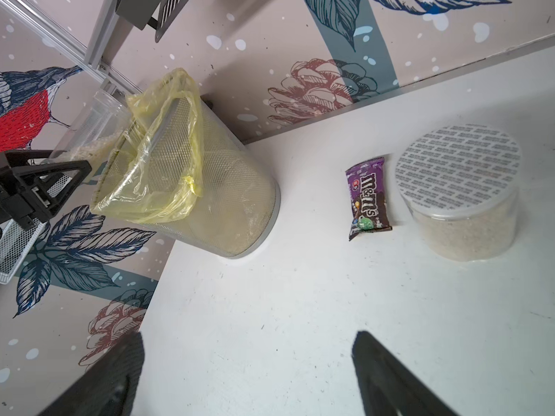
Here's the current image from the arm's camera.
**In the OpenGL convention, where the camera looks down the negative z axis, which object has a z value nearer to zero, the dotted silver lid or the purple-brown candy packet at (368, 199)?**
The dotted silver lid.

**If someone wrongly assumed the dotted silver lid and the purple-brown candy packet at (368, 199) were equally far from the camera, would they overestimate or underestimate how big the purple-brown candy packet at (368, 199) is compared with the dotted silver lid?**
Underestimate.

